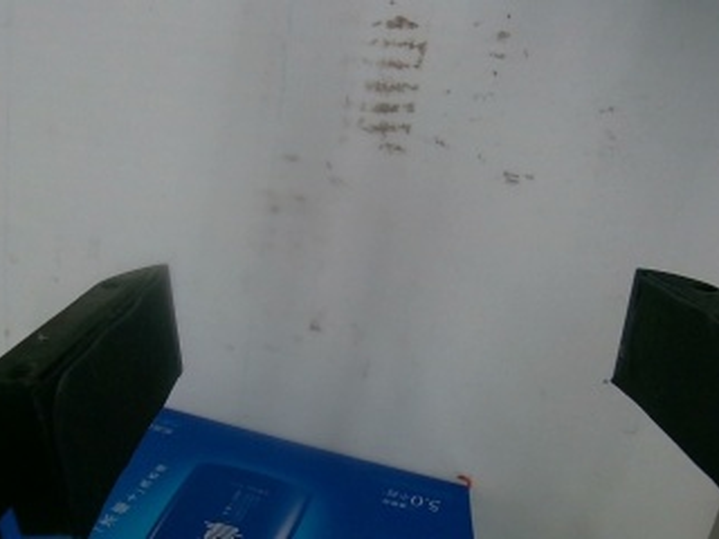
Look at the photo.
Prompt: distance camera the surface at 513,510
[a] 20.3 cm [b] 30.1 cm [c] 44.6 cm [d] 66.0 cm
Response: [b]

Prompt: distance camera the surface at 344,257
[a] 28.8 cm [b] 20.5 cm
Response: [a]

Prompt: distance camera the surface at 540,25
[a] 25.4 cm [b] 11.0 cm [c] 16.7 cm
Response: [a]

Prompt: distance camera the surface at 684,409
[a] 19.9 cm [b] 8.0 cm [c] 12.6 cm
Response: [b]

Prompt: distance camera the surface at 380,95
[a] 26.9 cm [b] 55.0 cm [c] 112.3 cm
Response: [a]

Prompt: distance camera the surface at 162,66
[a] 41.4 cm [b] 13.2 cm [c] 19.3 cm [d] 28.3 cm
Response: [d]

